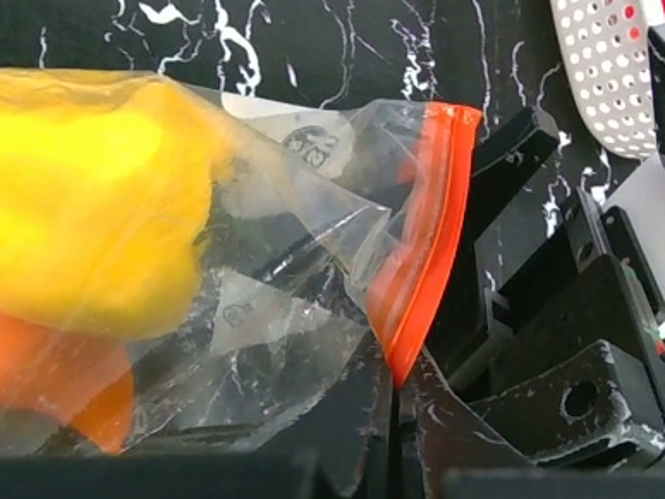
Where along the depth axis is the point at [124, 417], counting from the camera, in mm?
221 mm
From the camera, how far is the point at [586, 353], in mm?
128 mm
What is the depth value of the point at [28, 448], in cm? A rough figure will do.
22 cm
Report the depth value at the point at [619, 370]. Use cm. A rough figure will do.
12 cm
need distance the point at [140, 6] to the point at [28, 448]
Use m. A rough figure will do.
0.18 m
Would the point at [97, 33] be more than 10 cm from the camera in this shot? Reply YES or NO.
YES
